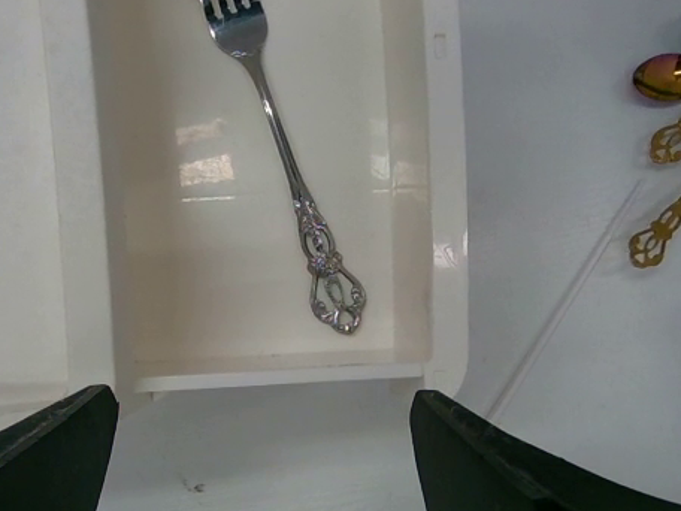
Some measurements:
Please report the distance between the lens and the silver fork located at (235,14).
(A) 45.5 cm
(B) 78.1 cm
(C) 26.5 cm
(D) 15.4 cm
(C) 26.5 cm
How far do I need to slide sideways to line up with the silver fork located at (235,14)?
left by 1.8 cm
